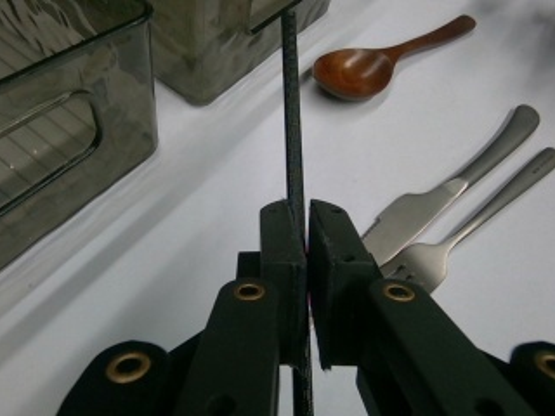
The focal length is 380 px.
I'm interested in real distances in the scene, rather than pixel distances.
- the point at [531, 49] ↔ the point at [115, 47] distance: 33.7 centimeters
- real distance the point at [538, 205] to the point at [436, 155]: 6.8 centimeters
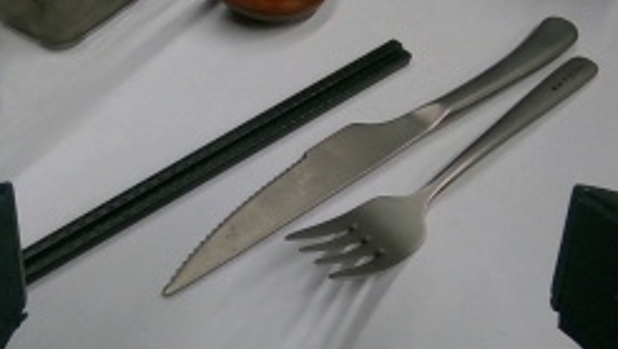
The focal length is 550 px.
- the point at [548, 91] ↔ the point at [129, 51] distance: 17.9 centimeters
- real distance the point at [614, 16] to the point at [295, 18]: 17.2 centimeters
